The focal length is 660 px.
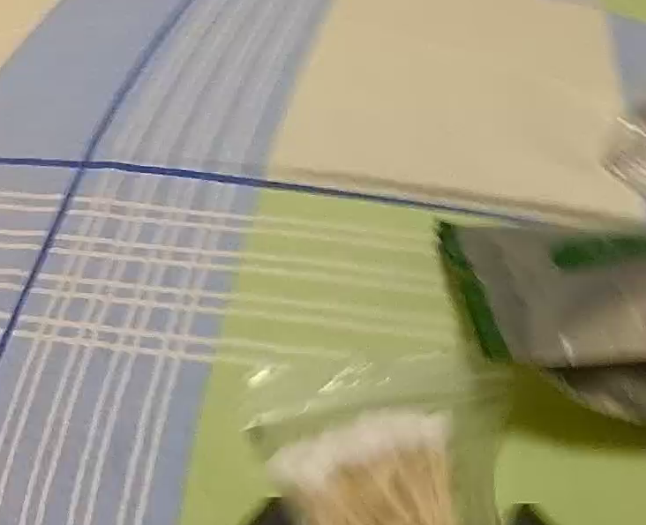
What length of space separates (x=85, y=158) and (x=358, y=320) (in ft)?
0.417

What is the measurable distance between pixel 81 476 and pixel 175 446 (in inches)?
1.13

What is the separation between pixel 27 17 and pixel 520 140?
0.839ft

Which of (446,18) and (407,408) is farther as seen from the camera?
(446,18)

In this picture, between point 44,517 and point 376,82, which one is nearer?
point 44,517

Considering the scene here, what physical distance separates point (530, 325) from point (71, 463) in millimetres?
131

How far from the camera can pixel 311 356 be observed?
194 mm

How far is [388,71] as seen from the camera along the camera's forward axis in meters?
0.280

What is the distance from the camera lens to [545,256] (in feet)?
0.614

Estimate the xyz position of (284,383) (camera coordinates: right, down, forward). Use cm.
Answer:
(-1.1, 3.5, 18.9)

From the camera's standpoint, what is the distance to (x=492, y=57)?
0.955ft

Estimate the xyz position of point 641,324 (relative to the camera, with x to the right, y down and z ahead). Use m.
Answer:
(0.084, 0.015, 0.159)

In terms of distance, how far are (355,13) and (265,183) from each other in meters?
0.123

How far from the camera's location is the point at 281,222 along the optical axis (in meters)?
0.226

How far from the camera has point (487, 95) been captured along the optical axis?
0.895 feet

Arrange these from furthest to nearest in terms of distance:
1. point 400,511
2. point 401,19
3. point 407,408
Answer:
point 401,19
point 407,408
point 400,511

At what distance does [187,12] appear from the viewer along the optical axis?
306 mm

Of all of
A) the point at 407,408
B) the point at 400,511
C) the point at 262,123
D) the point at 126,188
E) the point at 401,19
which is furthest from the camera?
the point at 401,19

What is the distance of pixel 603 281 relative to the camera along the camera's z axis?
0.170 metres

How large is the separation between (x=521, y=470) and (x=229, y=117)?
0.172 m

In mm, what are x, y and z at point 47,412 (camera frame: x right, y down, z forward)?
(-83, 42, 181)

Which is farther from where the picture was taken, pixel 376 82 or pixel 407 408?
pixel 376 82

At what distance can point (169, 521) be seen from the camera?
16.2 centimetres
